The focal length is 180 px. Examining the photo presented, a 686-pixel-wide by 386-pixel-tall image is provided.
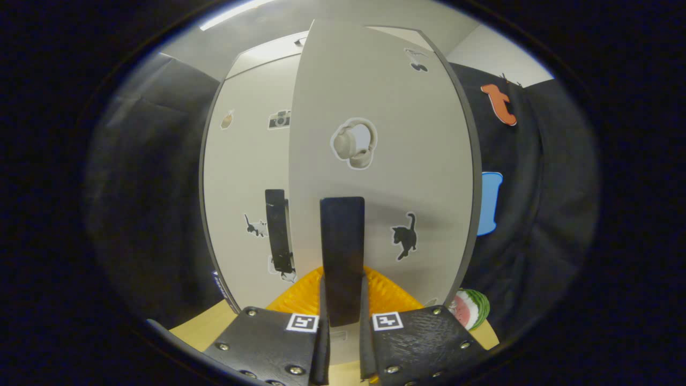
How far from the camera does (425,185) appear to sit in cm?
14.7

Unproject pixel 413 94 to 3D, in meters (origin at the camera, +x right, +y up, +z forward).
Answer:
(0.074, 0.124, 0.140)

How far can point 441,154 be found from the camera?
145 millimetres

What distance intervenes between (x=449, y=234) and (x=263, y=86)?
298mm

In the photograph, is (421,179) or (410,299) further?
(421,179)

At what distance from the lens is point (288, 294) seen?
93mm

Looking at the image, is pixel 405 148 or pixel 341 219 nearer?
pixel 341 219

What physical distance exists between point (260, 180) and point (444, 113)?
216mm

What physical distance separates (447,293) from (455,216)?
0.428 feet

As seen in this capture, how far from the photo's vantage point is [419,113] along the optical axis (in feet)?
0.470

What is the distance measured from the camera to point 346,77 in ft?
0.432

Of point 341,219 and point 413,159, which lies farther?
point 413,159

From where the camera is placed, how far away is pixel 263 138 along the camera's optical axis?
0.161m

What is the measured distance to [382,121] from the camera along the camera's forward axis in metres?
0.143

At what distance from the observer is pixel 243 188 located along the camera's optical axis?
0.546ft

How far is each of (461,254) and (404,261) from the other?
80 millimetres

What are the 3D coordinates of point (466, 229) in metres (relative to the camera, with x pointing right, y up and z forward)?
(0.140, -0.041, 0.157)

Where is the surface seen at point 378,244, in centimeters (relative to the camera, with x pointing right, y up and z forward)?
(3.2, -5.0, 15.2)

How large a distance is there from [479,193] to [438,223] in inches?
2.69

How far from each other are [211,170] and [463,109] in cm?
32.2

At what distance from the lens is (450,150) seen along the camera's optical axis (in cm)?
14.5
